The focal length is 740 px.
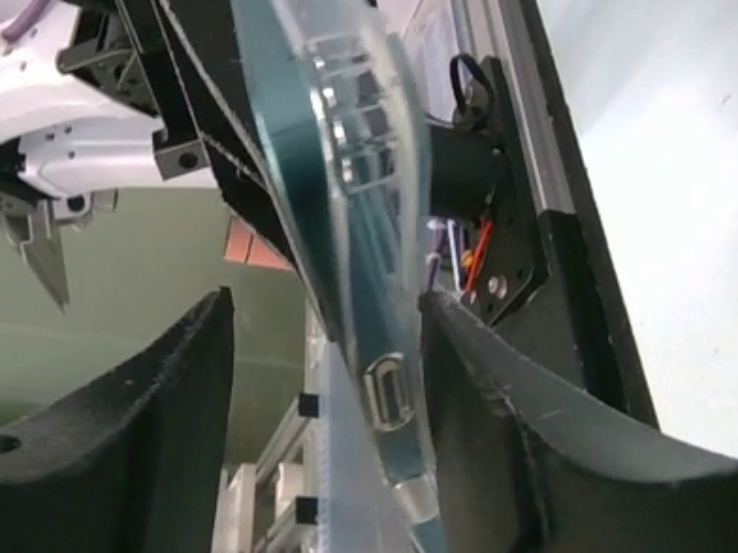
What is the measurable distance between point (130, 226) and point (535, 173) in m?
1.252

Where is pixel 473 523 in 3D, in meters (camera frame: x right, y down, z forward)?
(0.014, 0.033, 0.101)

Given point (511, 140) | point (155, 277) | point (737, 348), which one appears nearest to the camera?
point (737, 348)

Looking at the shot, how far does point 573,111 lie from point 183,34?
0.310 metres

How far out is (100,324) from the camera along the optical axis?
1.713 meters

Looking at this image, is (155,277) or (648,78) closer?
(648,78)

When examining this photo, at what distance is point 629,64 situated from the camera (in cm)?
38.6

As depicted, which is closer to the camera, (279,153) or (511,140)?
(279,153)

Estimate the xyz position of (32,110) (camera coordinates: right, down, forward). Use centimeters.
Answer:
(-19.4, -9.6, 40.8)

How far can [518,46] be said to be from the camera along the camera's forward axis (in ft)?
1.728

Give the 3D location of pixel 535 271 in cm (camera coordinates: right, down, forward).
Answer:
(9.6, -0.3, 43.0)

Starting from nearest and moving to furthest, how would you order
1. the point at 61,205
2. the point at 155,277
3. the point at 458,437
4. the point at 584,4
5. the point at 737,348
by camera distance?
the point at 458,437 < the point at 737,348 < the point at 584,4 < the point at 61,205 < the point at 155,277

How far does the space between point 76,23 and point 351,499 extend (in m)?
0.522

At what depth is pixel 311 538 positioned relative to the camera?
0.843 m

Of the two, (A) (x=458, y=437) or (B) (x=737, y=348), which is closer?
(A) (x=458, y=437)

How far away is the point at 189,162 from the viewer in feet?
0.767

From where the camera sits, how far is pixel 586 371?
384 mm

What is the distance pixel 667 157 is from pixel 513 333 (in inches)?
5.95

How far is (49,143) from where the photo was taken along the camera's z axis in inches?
18.99

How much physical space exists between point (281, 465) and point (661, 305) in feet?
2.313

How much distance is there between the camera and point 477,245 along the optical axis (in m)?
0.504

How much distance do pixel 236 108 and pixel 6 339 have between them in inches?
69.72

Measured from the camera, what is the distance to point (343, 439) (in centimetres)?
77.9
